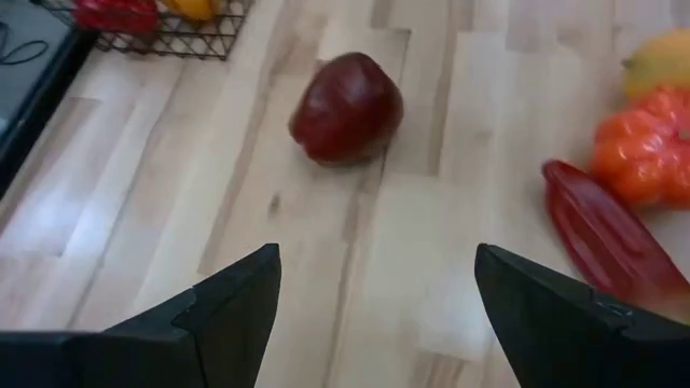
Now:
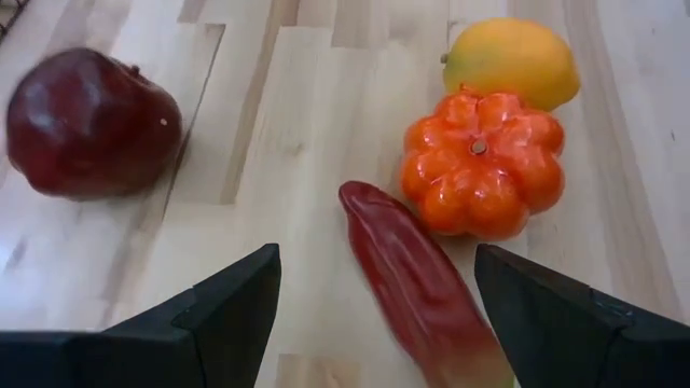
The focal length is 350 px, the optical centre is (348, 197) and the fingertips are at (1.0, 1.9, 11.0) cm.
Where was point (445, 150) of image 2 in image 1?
[649, 137]
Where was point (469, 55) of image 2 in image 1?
[657, 61]
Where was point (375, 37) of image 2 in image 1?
[545, 42]
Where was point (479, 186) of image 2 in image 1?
[682, 166]
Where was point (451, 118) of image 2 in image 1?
[654, 111]
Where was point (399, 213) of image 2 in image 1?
[597, 186]
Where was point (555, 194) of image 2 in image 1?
out of view
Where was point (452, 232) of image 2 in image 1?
[651, 202]
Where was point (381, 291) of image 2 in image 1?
[574, 247]
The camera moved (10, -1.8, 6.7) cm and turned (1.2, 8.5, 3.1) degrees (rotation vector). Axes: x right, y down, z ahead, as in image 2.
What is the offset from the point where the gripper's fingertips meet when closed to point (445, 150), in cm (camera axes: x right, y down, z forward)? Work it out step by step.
In image 1: (649, 137)
Lens distortion: small
With the camera's turn undone = (649, 137) rotated by (-1.2, -8.5, -3.1) degrees = (565, 137)
Parallax in x = 565 - 445 = 120 px
Pixels from centre = 565 - 348 = 217 px
Depth = (focal length · move right - pixels from centre · move ahead) / parallax = (350 · 10 - 217 · 6.7) / 120 = (3500 - 1453.9) / 120 = 2046.1 / 120 = 17.1 cm
Right of the camera = (x - centre x) · depth / focal length = (445 - 348) · 17.1 / 350 = 4.7 cm
Down from the camera = (y - centre y) · depth / focal length = (150 - 197) · 17.1 / 350 = -2.3 cm
From the fingertips = (right, down, depth) - fingertips = (4.7, -2.3, 17.1) - (1.0, 1.9, 11.0) = (3.7, -4.2, 6.1) cm
Between the fingers? no
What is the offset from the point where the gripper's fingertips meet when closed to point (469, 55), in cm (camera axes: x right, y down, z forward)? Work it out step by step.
In image 1: (657, 61)
Lens distortion: small
With the camera's turn undone = (657, 61) rotated by (-1.2, -8.5, -3.1) degrees = (567, 70)
Parallax in x = 567 - 469 = 98 px
Pixels from centre = 567 - 348 = 219 px
Depth = (focal length · move right - pixels from centre · move ahead) / parallax = (350 · 10 - 219 · 6.7) / 98 = (3500 - 1467.3) / 98 = 2032.7 / 98 = 20.7 cm
Right of the camera = (x - centre x) · depth / focal length = (469 - 348) · 20.7 / 350 = 7.2 cm
Down from the camera = (y - centre y) · depth / focal length = (55 - 197) · 20.7 / 350 = -8.4 cm
From the fingertips = (right, down, depth) - fingertips = (7.2, -8.4, 20.7) - (1.0, 1.9, 11.0) = (6.2, -10.3, 9.7) cm
Between the fingers? no
